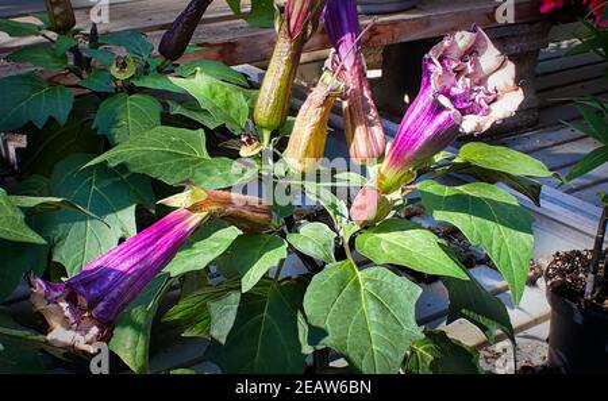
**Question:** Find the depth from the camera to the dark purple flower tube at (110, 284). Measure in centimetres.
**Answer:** About 79.7 cm.

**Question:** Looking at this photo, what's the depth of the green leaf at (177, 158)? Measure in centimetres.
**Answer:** About 89.4 cm.

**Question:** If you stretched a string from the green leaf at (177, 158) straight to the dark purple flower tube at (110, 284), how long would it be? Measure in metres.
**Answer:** About 0.134 m.

